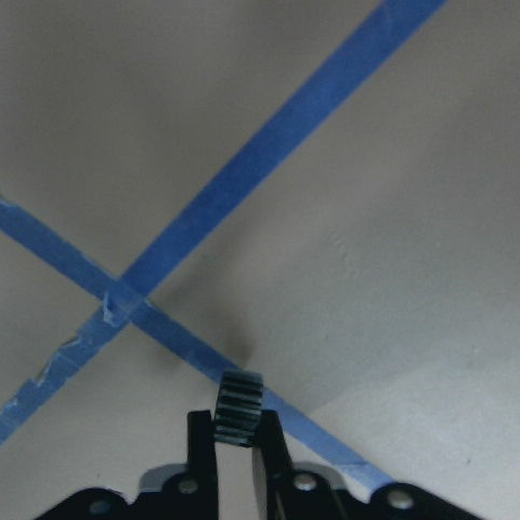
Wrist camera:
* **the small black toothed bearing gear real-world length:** 0.02 m
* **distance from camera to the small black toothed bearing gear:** 0.15 m
